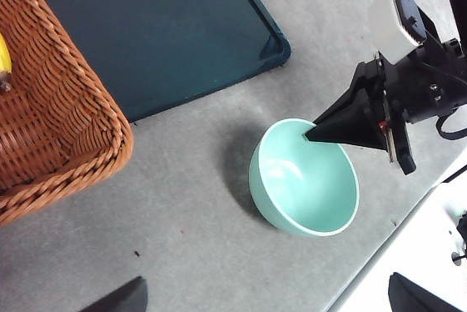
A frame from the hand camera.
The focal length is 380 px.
(1) Scanning the gripper left-to-right across the camera view, does it line up with the banana before or after crossing where it is now?
Solution: before
(2) Swinging the camera to the right, is the banana lost from view later or earlier than the middle of the current shot?
Solution: earlier
(3) Is the left half of the image free of the part of the wicker basket near (64, 135)?
Solution: no
